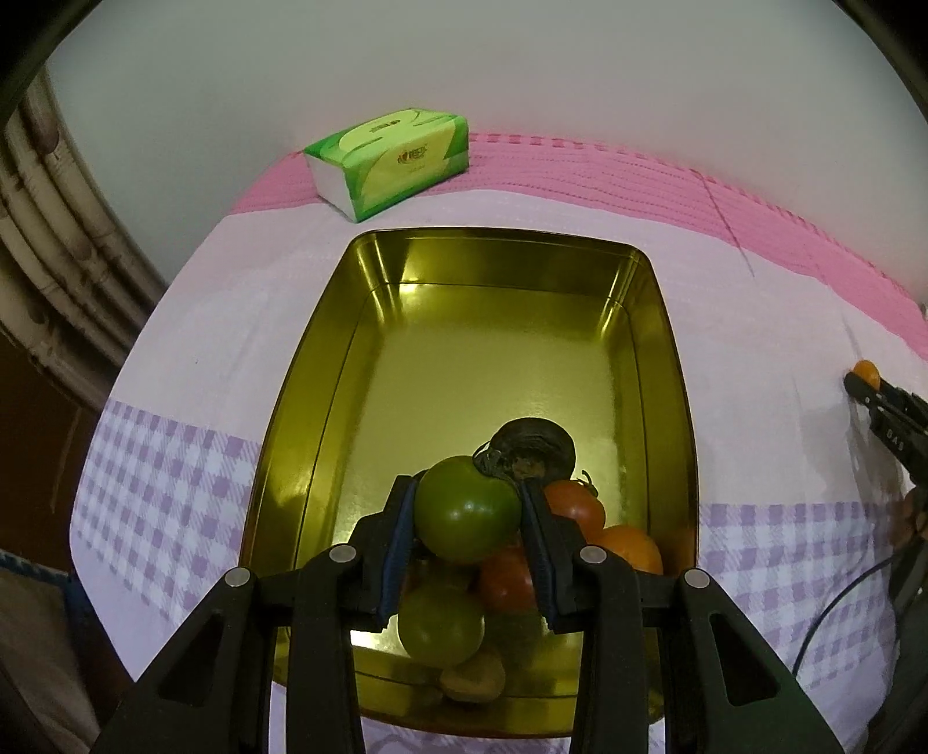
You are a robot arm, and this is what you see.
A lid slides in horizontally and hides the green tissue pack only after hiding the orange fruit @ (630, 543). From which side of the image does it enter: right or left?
right
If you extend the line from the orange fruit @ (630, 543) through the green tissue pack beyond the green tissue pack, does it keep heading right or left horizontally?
left
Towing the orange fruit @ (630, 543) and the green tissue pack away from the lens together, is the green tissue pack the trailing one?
no
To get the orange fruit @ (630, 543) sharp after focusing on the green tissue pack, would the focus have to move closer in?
yes
